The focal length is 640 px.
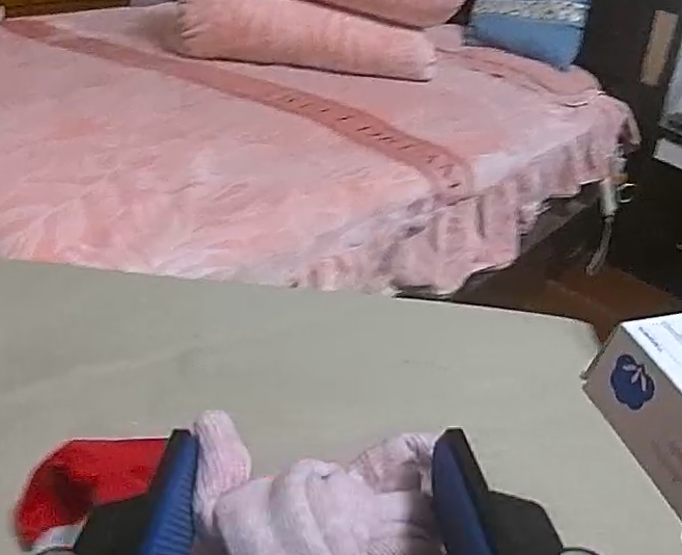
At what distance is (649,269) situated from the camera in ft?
5.874

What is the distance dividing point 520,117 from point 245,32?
64.0cm

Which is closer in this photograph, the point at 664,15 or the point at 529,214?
the point at 529,214

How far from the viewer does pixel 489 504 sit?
9.2cm

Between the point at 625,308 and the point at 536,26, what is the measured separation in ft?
2.990

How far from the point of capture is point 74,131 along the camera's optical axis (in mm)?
819

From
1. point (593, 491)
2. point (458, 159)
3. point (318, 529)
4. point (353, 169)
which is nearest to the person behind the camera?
point (318, 529)

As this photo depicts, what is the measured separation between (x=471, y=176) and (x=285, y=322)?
2.278 feet

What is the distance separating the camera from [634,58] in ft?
6.204

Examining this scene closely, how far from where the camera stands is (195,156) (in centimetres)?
80.0

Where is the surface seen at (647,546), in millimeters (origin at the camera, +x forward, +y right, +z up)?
(287, 163, -140)

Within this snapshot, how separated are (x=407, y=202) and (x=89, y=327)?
1.909ft

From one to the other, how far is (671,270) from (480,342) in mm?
1592

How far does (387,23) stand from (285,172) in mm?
748

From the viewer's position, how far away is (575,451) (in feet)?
1.143

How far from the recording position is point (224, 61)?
134.5 centimetres

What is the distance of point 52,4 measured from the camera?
2879 mm

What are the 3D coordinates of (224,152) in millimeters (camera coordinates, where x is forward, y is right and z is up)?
(837, -155, 169)

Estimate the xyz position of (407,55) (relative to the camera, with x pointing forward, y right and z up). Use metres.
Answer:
(1.402, 0.155, 0.510)

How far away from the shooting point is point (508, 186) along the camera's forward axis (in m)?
1.143

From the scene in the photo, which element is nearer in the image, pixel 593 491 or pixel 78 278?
pixel 593 491

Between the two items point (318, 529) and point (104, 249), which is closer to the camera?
point (318, 529)

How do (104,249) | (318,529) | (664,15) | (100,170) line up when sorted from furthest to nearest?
1. (664,15)
2. (100,170)
3. (104,249)
4. (318,529)
